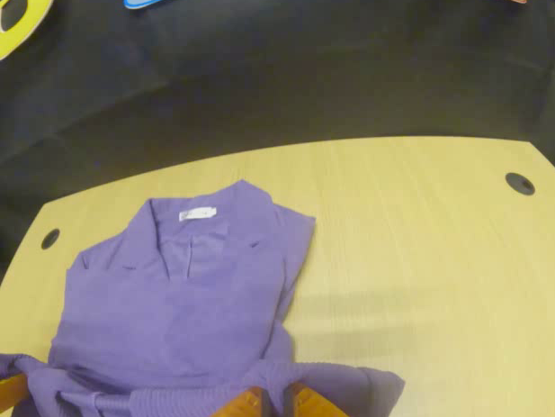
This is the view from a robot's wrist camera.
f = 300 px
[INFO] the cardigan located at (165, 318) depth from viewpoint: 26 centimeters.
[INFO] distance camera to the spot at (138, 380): 21 centimeters.
[INFO] the spot at (449, 358) depth value: 20 centimeters.
